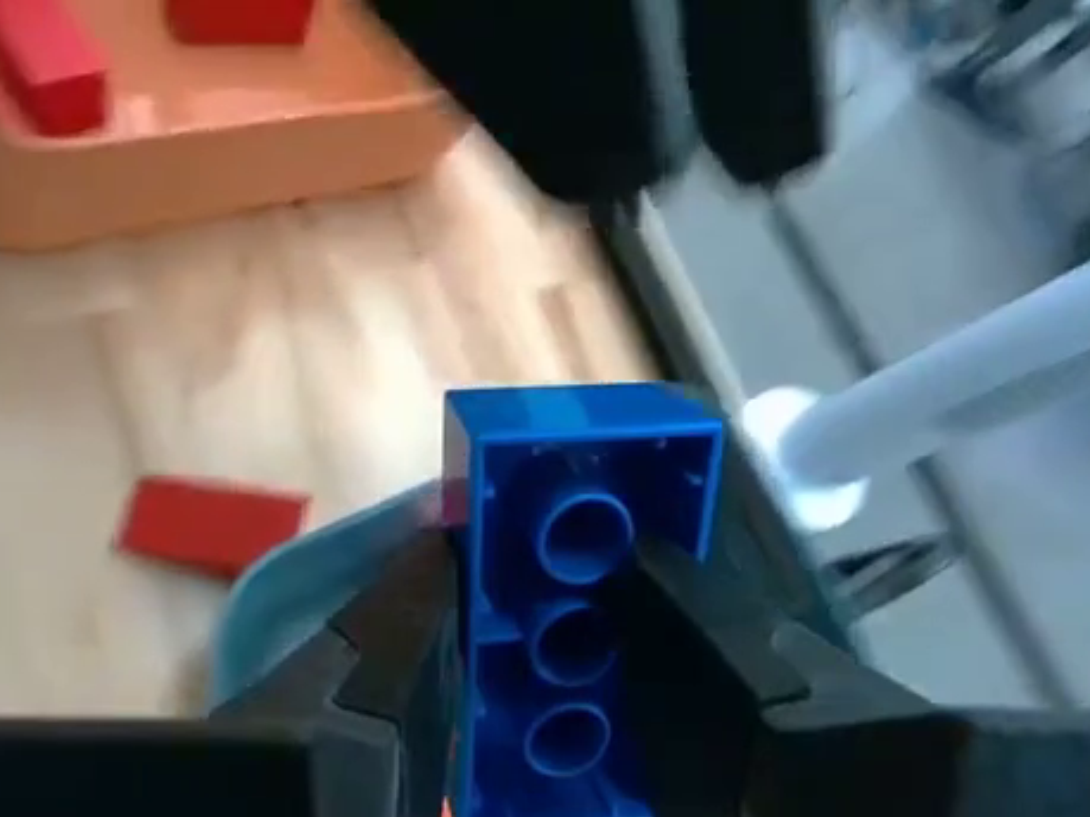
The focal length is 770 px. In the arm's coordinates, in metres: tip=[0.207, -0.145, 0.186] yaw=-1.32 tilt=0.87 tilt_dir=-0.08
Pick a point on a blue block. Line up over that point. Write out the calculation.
Blue block: at (580, 592)
Spot straight below the gripper: (518, 564)
Gap right in the picture ≈ 0.003 m
Gap up in the picture ≈ -0.006 m
Picture right, in the arm's axes = (cos(yaw), sin(yaw)) = (cos(-1.32), sin(-1.32)) = (0.248, -0.969)
Picture up, in the arm's axes = (-sin(yaw), cos(yaw)) = (0.969, 0.248)
Move = gap right * picture right + gap up * picture up = 0.003 * (0.248, -0.969) + (-0.006) * (0.969, 0.248) = (-0.005, -0.004) m
New position = tip + move = (0.207, -0.145) + (-0.005, -0.004) = (0.202, -0.149) m
Length of the move = sqrt((-0.005)^2 + (-0.004)^2) = 0.006 m
Lined up already (within 0.02 m)? 0.006 < 0.02, so yes
